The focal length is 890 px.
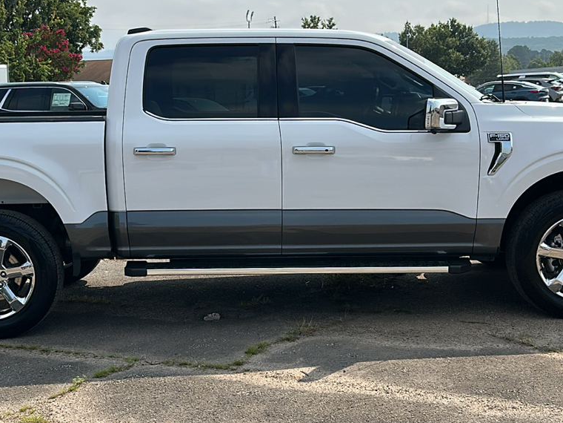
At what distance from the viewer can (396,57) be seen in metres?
5.99

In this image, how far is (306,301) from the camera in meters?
6.84

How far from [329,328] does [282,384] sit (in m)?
1.15

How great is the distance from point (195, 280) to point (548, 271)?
9.89 feet

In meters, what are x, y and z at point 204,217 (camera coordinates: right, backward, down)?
(-0.51, -5.87, 0.04)

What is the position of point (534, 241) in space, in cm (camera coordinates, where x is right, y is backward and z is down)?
(168, -598, 20)

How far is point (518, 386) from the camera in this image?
4866 mm

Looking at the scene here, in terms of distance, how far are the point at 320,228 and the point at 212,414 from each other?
5.76ft

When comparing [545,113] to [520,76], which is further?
[520,76]

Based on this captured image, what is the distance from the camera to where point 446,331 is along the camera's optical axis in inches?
234

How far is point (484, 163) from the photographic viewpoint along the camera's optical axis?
19.5 ft

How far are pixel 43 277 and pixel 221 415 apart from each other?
1951mm

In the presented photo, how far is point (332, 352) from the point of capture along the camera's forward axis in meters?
5.54

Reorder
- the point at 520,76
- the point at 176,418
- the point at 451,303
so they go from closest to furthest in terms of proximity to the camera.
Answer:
the point at 176,418 → the point at 451,303 → the point at 520,76

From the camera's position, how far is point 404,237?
5961mm

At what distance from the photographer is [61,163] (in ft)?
19.1

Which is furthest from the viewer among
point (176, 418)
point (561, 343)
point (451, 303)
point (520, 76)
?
point (520, 76)

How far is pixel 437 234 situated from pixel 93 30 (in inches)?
2819

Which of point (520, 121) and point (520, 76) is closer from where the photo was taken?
point (520, 121)

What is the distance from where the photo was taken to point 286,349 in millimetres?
5599

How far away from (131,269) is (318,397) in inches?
68.0

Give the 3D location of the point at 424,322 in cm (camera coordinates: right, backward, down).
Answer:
(98, -619, 76)

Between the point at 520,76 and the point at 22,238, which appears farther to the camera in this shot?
the point at 520,76
